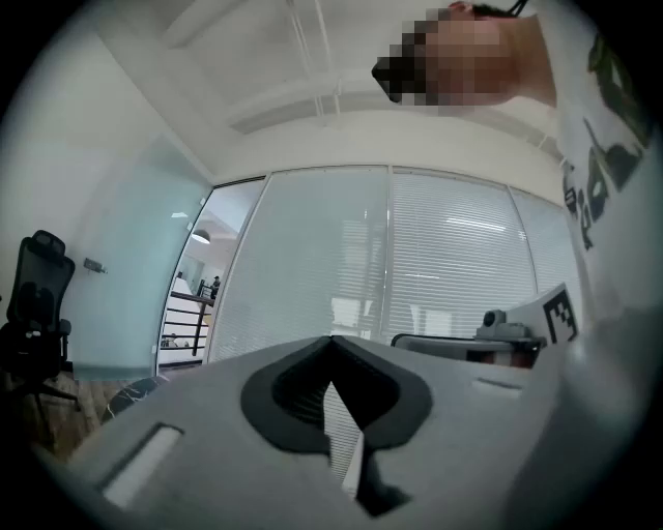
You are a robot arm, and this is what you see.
Range to point [243, 256]? Answer in cm. A rough figure will do.
110
Camera distance of point [317, 149]? Answer in cm. A rough figure will do.
134
Which one is closer up, point [457, 257] or point [266, 255]?
point [457, 257]
distance from camera to point [309, 259]? Answer in cm. A rough figure will do.
98
Point [204, 330] further away than point [448, 167]? (yes/no)
yes
